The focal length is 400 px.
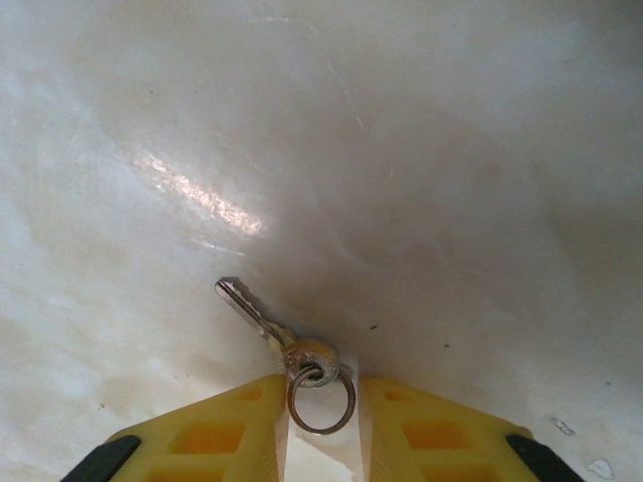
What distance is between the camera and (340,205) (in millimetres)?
78

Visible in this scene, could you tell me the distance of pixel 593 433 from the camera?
0.09 metres

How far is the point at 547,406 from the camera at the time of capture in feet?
0.29

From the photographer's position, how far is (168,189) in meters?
0.08

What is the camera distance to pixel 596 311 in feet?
0.26

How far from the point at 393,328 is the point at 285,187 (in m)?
0.04

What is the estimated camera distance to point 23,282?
94mm

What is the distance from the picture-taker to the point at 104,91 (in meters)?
0.07

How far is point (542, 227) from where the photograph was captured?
0.07 metres

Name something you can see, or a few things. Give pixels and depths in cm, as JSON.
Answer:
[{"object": "key", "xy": [257, 316], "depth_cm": 8.9}]

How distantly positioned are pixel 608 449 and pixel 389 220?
0.08 metres

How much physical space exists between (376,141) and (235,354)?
59mm

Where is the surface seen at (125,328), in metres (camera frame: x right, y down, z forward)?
(-0.048, 0.020, 0.096)

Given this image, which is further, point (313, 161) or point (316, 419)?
point (316, 419)

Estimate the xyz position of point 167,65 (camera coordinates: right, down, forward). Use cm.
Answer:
(-2.8, -3.3, 7.2)

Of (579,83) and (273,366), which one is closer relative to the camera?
(579,83)

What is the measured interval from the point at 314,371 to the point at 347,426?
2.1 centimetres

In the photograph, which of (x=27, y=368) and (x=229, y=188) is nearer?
(x=229, y=188)
